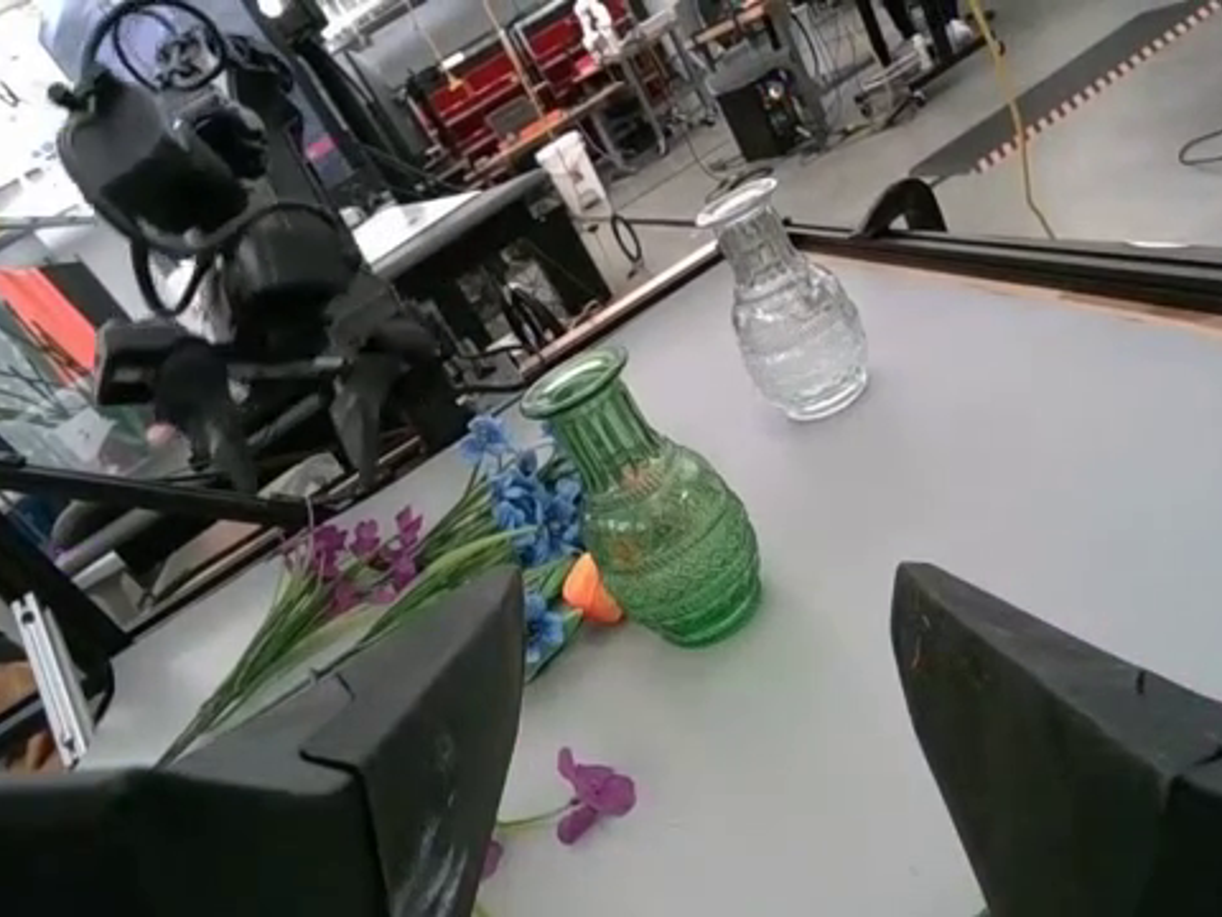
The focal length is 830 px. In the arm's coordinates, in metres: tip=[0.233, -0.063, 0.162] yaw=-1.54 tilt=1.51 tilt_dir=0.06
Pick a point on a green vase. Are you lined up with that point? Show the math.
Green vase: pixel (670, 543)
Where the gripper would land if lowered vertically: below the image
Gap right in the image ~ -0.052 m
Gap up in the image ~ 0.207 m
Image right, in the arm's axes = (cos(yaw), sin(yaw)) = (cos(-1.54), sin(-1.54)) = (0.031, -1.000)
Image up, in the arm's axes = (-sin(yaw), cos(yaw)) = (1.000, 0.031)
Move = gap right * image right + gap up * image up = -0.052 * (0.031, -1.000) + 0.207 * (1.000, 0.031) = (0.205, 0.058) m
Target = tip + move = (0.233, -0.063) + (0.205, 0.058) = (0.438, -0.005) m
Distance to move = sqrt(0.205**2 + 0.058**2) = 0.213 m
Lined up (within 0.02 m)? 0.213 >= 0.02, so no
